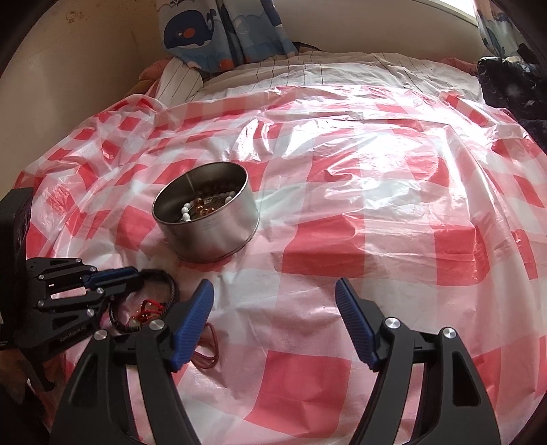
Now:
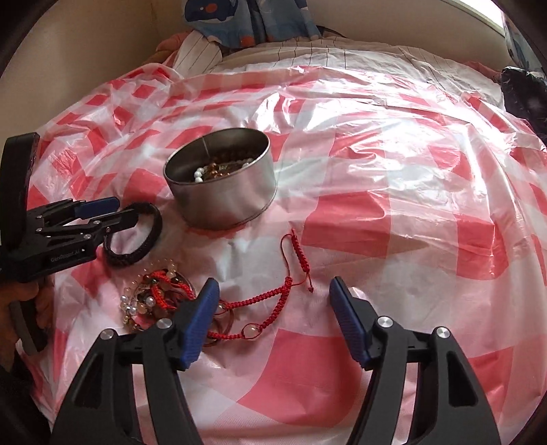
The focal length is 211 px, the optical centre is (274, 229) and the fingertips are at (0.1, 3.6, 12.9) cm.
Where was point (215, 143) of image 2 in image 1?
[198, 178]
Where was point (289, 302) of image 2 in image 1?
[276, 326]
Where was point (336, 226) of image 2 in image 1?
[315, 252]
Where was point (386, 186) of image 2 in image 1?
[361, 207]
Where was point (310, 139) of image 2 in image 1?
[289, 164]
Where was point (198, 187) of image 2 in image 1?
[186, 226]
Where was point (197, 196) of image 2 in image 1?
[186, 233]
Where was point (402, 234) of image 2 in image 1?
[378, 253]
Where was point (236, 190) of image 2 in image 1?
[221, 225]
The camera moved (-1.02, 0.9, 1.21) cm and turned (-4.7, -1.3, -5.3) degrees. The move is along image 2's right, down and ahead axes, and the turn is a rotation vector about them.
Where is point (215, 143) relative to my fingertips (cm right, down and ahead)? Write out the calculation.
Match in image 1: (198, 178)
Lens distortion: too large to triangulate
Estimated depth ≈ 20.5 cm
Right of the camera ≈ -6.3 cm
Down from the camera ≈ -9.2 cm
From the fingertips = (right, down, depth) − fingertips = (-6.3, -9.2, 20.5) − (0.1, 3.6, 12.9) = (-6.4, -12.8, 7.6) cm
Between the fingers? no
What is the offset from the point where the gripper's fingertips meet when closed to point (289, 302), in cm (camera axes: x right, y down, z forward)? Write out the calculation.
Match in image 1: (276, 326)
Lens distortion: too large to triangulate
Estimated depth ≈ 12.0 cm
Right of the camera ≈ 0.9 cm
Down from the camera ≈ 4.3 cm
From the fingertips = (right, down, depth) − fingertips = (0.9, 4.3, 12.0) − (0.1, 3.6, 12.9) = (0.8, 0.7, -0.9) cm
Between the fingers? yes
